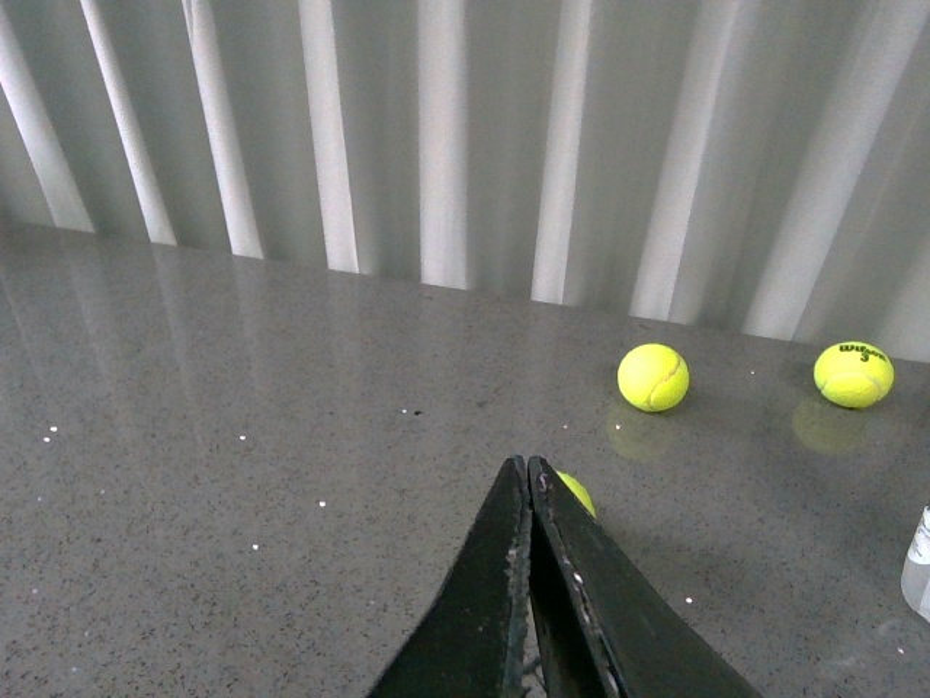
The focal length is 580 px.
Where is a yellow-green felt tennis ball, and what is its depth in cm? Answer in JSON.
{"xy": [853, 374], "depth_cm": 56.8}
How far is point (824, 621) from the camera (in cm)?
37.9
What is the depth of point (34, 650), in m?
0.339
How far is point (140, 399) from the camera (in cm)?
54.7
